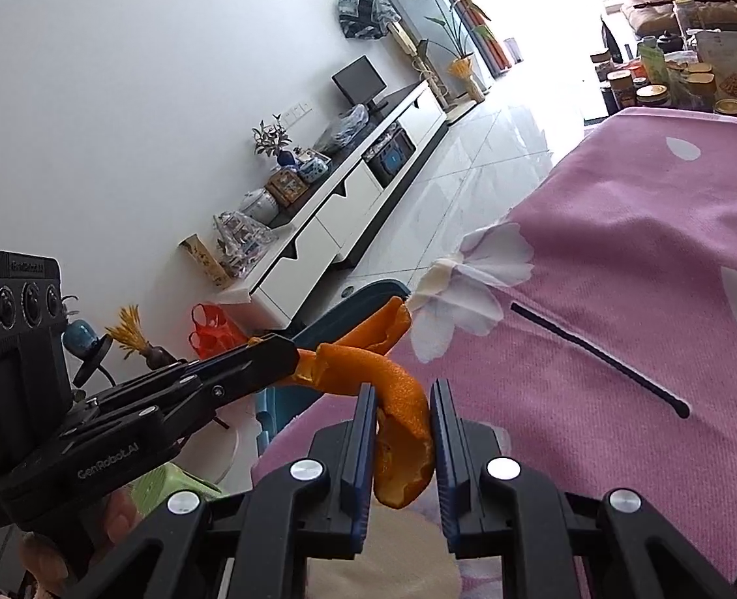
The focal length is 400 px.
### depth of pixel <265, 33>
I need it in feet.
6.5 ft

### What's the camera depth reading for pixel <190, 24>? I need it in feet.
5.4 ft

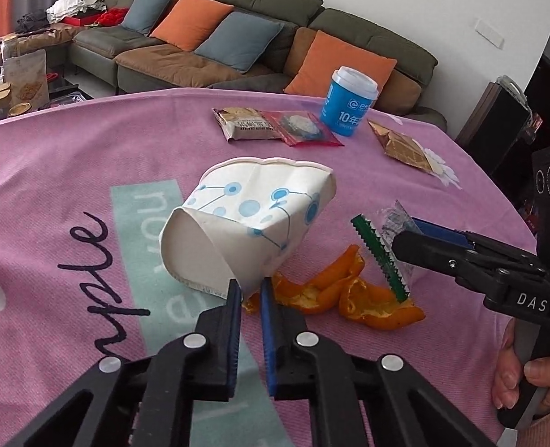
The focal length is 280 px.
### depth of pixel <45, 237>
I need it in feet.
0.4 ft

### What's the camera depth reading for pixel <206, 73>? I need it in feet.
3.6 ft

